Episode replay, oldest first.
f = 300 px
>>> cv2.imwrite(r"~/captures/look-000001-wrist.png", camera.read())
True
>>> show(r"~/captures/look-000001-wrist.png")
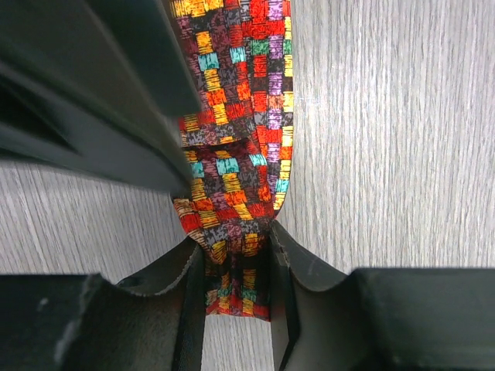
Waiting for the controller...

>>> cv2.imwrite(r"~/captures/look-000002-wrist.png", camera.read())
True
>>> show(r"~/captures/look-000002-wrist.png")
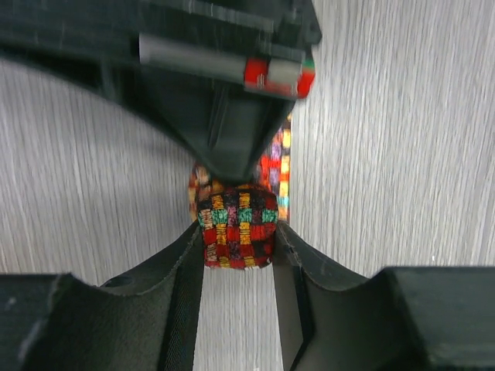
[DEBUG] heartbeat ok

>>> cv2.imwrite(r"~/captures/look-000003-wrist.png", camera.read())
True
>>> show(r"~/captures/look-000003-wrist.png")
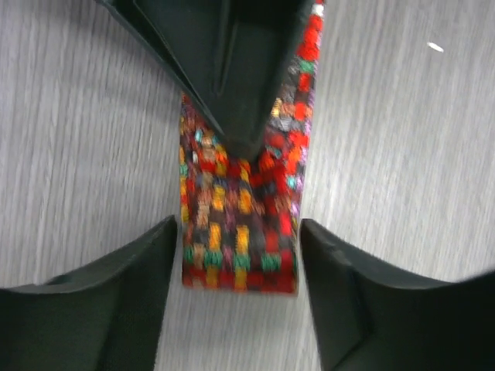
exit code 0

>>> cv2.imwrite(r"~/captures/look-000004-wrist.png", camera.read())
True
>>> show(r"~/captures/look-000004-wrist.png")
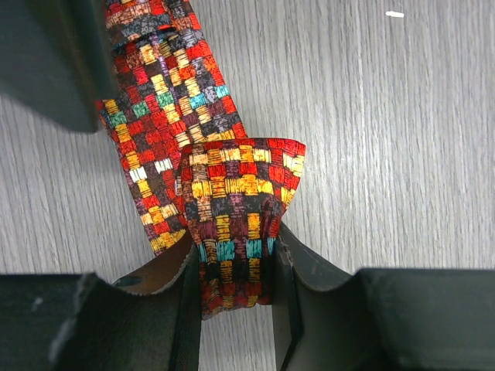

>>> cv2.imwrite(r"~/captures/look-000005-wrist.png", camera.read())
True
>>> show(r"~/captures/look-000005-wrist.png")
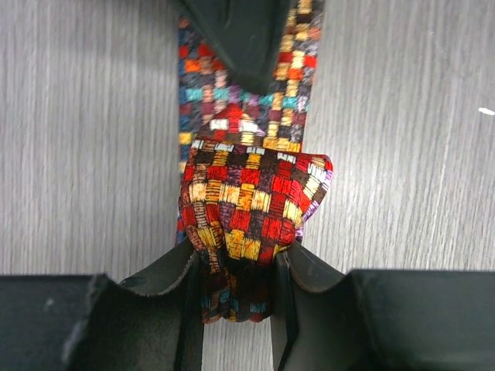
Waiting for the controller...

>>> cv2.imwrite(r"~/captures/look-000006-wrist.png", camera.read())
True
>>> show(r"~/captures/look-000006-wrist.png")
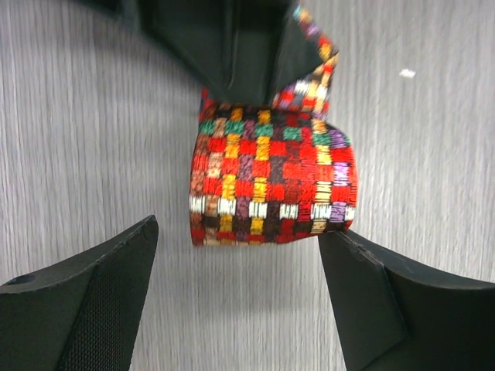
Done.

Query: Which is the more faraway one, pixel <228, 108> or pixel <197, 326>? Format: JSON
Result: {"answer": "pixel <197, 326>"}
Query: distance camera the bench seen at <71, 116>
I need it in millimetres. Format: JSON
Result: {"answer_mm": 176}
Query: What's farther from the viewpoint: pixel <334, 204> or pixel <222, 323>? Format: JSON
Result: {"answer": "pixel <222, 323>"}
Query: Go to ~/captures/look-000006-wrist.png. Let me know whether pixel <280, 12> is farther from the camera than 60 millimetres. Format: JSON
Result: {"answer": true}
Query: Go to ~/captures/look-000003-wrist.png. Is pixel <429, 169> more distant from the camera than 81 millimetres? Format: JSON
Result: {"answer": true}
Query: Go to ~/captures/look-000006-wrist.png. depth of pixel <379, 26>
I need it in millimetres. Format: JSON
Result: {"answer_mm": 184}
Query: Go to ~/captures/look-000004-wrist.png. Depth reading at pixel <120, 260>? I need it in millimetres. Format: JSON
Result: {"answer_mm": 158}
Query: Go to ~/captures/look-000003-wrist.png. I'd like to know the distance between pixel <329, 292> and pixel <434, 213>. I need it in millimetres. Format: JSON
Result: {"answer_mm": 105}
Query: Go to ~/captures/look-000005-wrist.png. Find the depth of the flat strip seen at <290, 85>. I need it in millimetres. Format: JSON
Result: {"answer_mm": 153}
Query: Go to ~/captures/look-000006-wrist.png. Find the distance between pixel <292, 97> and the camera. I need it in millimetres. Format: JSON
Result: {"answer_mm": 151}
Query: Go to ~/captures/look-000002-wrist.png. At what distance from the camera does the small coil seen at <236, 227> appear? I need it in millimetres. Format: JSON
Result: {"answer_mm": 134}
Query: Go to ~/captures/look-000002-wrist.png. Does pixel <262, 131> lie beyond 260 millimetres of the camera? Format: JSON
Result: {"answer": false}
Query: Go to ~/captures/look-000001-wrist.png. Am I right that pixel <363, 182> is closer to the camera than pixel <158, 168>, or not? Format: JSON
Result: {"answer": false}
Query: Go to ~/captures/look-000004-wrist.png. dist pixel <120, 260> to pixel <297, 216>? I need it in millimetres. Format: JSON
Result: {"answer_mm": 95}
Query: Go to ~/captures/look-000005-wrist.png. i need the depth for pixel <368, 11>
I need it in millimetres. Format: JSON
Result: {"answer_mm": 157}
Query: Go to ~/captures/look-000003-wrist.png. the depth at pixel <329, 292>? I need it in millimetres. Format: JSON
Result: {"answer_mm": 104}
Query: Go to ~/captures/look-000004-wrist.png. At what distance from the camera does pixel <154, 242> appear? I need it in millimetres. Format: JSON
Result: {"answer_mm": 153}
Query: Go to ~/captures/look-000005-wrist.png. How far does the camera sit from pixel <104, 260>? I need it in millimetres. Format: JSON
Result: {"answer_mm": 164}
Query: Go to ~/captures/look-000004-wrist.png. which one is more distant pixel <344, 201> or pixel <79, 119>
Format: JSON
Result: {"answer": "pixel <344, 201>"}
